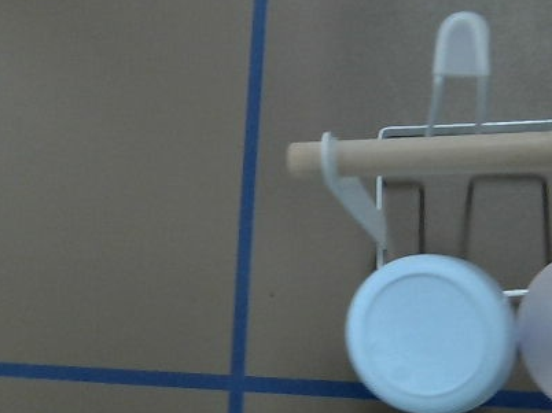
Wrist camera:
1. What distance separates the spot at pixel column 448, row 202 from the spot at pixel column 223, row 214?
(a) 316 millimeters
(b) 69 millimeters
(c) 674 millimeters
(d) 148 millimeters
(d) 148 millimeters
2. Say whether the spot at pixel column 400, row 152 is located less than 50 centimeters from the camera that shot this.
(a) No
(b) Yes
(b) Yes
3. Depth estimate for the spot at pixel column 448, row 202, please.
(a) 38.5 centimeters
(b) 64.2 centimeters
(a) 38.5 centimeters
